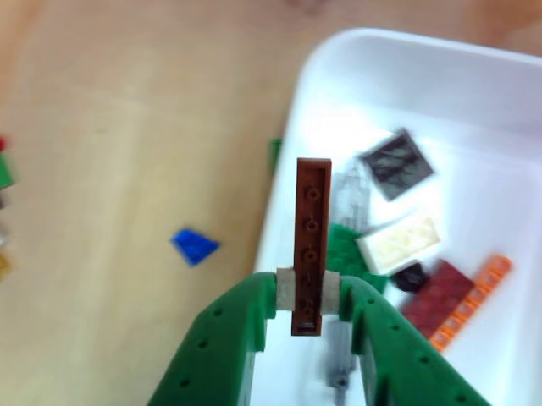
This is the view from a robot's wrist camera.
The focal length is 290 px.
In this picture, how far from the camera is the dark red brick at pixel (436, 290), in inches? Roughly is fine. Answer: 9 inches
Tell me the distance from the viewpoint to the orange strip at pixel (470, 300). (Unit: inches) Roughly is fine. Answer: 9 inches
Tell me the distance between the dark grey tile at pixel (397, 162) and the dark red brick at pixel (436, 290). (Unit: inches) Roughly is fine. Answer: 4 inches
